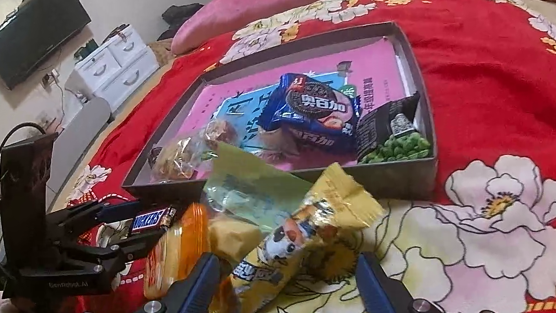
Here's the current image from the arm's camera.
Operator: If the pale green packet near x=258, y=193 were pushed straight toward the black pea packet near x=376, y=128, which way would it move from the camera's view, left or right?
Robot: right
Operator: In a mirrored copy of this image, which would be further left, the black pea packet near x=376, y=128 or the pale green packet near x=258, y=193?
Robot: the black pea packet
